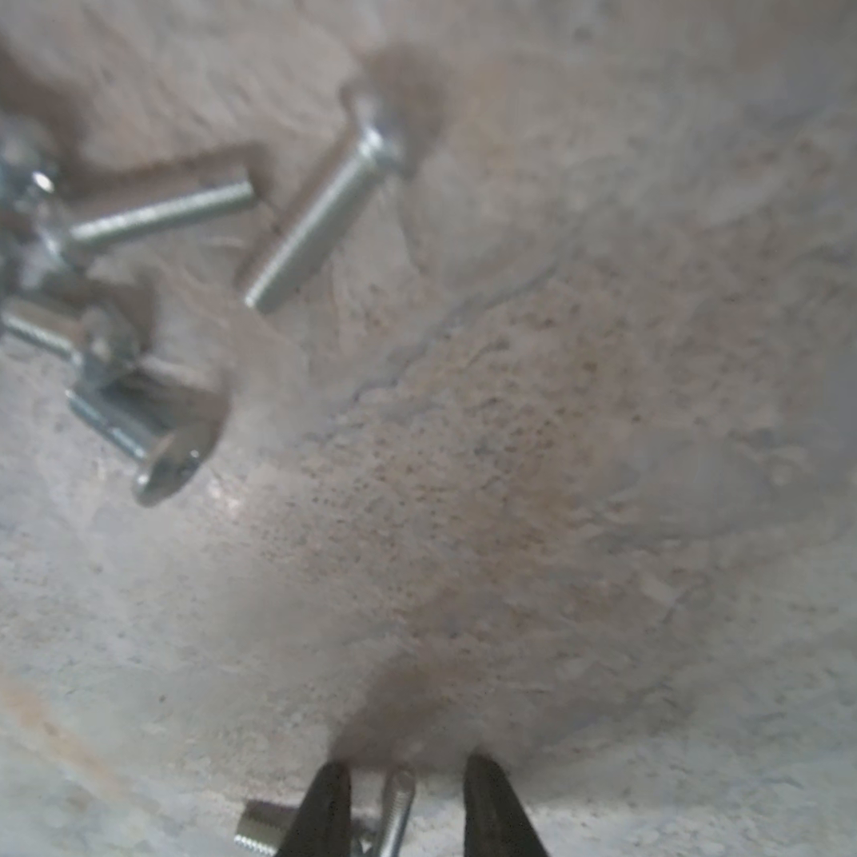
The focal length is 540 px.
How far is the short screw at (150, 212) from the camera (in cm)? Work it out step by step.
True size ≈ 2.3 cm
Opposite edges: (41, 240), (254, 187)
Size in pixels = √((254 − 41)² + (240 − 187)²) = 219 px
Depth = focal length × true size ÷ size in pixels = 540 × 2.3 ÷ 219 = 5.7 cm
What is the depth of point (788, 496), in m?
0.071
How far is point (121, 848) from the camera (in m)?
0.109
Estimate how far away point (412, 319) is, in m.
0.064
